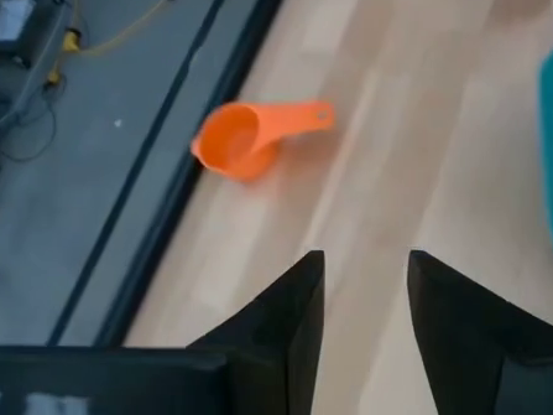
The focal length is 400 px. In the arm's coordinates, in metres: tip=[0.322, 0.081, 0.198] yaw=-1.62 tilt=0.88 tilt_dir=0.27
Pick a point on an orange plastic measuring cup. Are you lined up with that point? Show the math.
Orange plastic measuring cup: at (245, 129)
Spot straight below the gripper: (445, 347)
Offset right in the image ≈ -0.169 m
Offset up in the image ≈ 0.214 m
Image right, in the arm's axes = (cos(yaw), sin(yaw)) = (cos(-1.62), sin(-1.62)) = (-0.049, -0.999)
Image up, in the arm's axes = (-sin(yaw), cos(yaw)) = (0.999, -0.049)
Move = offset right × image right + offset up × image up = -0.169 × (-0.049, -0.999) + 0.214 × (0.999, -0.049) = (0.222, 0.158) m
Target = tip + move = (0.322, 0.081) + (0.222, 0.158) = (0.544, 0.239) m
Length of the move = √(0.222² + 0.158²) = 0.272 m
Lined up (within 0.02 m)? 0.272 ≥ 0.02, so no
